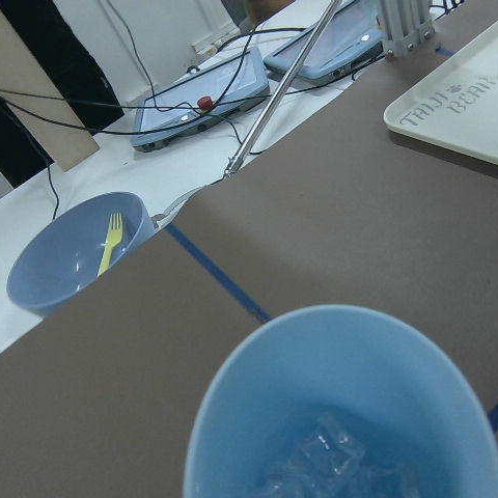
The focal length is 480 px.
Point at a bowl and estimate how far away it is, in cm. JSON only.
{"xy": [56, 267], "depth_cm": 66.5}
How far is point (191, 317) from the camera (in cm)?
43.9
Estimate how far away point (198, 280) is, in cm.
47.0
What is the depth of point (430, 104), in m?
0.53
